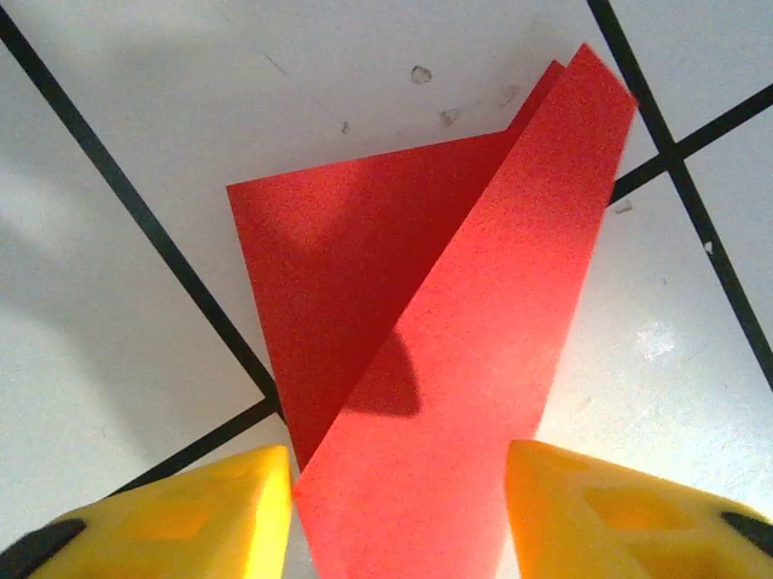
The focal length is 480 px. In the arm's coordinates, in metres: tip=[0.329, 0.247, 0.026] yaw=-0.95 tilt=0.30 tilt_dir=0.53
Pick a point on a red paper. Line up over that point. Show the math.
Red paper: pixel (401, 493)
Spot straight below the gripper: (395, 457)
Offset right in the picture ≈ 0.001 m
Offset up in the picture ≈ -0.009 m
Picture right, in the arm's axes = (cos(yaw), sin(yaw)) = (cos(-0.95), sin(-0.95)) = (0.582, -0.813)
Picture up, in the arm's axes = (-sin(yaw), cos(yaw)) = (0.813, 0.582)
Move = offset right × picture right + offset up × picture up = 0.001 × (0.582, -0.813) + (-0.009) × (0.813, 0.582) = (-0.007, -0.006) m
Goal = tip + move = (0.329, 0.247) + (-0.007, -0.006) = (0.322, 0.241) m
Distance to move = √((-0.007)² + (-0.006)²) = 0.009 m
Lined up to begin with (within 0.02 m)? 0.009 < 0.02, so yes
